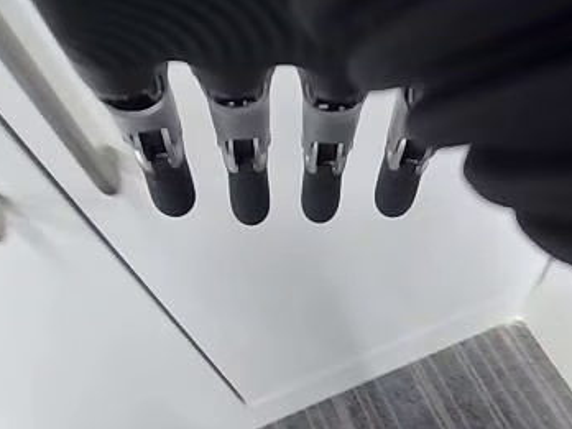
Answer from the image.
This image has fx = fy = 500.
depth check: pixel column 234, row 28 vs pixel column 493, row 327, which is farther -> Checking pixel column 234, row 28 against pixel column 493, row 327, the farther from the camera turns out to be pixel column 493, row 327.
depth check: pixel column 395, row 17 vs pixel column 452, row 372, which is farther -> Checking pixel column 395, row 17 against pixel column 452, row 372, the farther from the camera turns out to be pixel column 452, row 372.
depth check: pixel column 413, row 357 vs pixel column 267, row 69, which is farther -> Checking pixel column 413, row 357 against pixel column 267, row 69, the farther from the camera turns out to be pixel column 413, row 357.
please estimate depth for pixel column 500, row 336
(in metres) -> From the viewpoint of this photo, pixel column 500, row 336 is 0.639 metres away.
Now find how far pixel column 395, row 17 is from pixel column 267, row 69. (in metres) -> Measured point to point, pixel column 267, row 69 and pixel column 395, row 17 are 0.026 metres apart.
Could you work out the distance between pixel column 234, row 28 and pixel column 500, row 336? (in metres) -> The straight-line distance between pixel column 234, row 28 and pixel column 500, row 336 is 0.666 metres.
